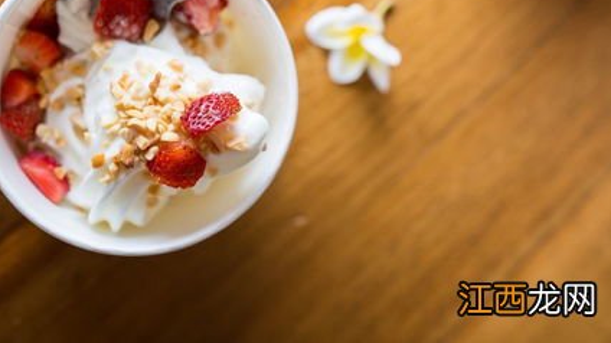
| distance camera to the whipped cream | 0.45 m. |
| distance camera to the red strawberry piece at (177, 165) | 0.42 m. |
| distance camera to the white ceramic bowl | 0.46 m. |
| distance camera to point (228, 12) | 0.46 m. |
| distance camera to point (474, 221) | 0.51 m. |
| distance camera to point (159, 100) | 0.44 m. |
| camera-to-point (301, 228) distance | 0.50 m. |
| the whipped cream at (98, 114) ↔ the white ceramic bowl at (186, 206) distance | 0.05 m. |
